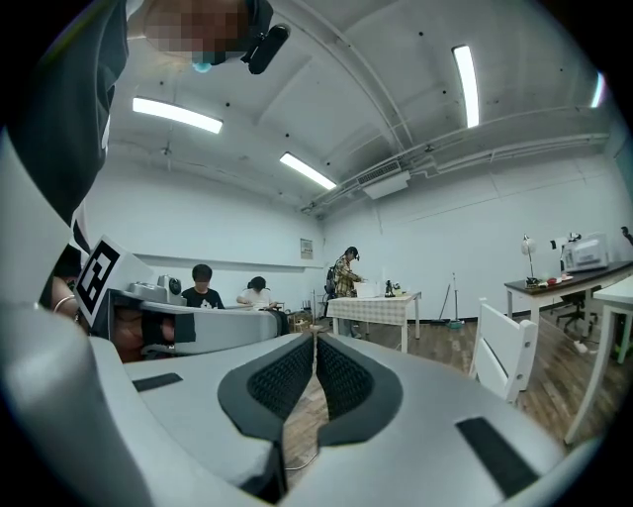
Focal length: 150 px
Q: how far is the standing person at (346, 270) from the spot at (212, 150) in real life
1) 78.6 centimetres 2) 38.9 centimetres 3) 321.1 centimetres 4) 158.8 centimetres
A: 3)
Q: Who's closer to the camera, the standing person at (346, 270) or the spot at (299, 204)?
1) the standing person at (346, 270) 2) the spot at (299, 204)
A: 1)
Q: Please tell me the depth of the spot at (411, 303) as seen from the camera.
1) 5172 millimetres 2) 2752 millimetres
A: 2)
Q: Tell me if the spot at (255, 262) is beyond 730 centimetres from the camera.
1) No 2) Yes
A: 1)
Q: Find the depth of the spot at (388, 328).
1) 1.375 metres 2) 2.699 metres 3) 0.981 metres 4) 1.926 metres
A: 2)
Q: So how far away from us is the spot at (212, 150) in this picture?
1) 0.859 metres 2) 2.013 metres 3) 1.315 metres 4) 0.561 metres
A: 2)
